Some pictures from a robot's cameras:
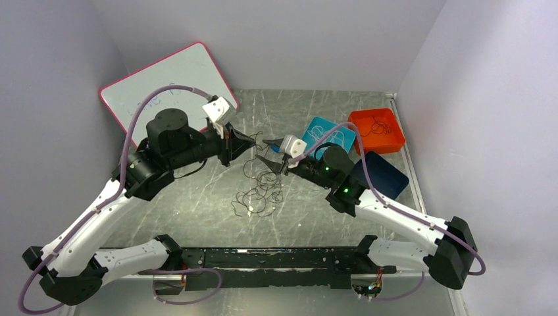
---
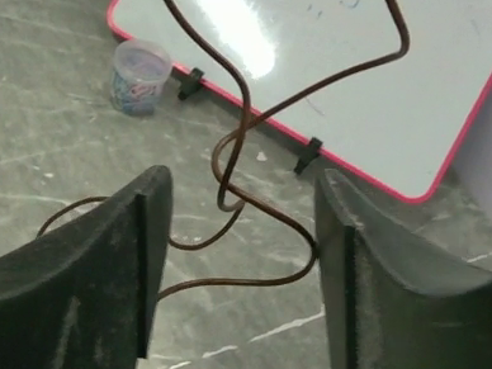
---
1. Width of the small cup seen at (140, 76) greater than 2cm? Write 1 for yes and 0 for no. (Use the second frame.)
1
